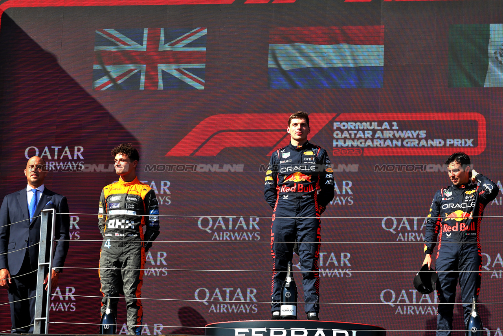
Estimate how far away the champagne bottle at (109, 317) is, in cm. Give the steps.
Edges: (108, 296), (108, 334)
Actual size ≈ 24.7 cm
Size in the image = 334 - 296 = 38 px
Focal length ≈ 1150 px
Distance from the camera = focal length × actual size / size in the image = 1150 × 24.7 / 38 = 747.5 cm
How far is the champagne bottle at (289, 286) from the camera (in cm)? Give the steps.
Edges: (289, 261), (288, 319)
Actual size ≈ 35.7 cm
Size in the image = √((289 - 288)² + (319 - 261)²) = 58 px
Distance from the camera = focal length × actual size / size in the image = 1150 × 35.7 / 58 = 707.8 cm
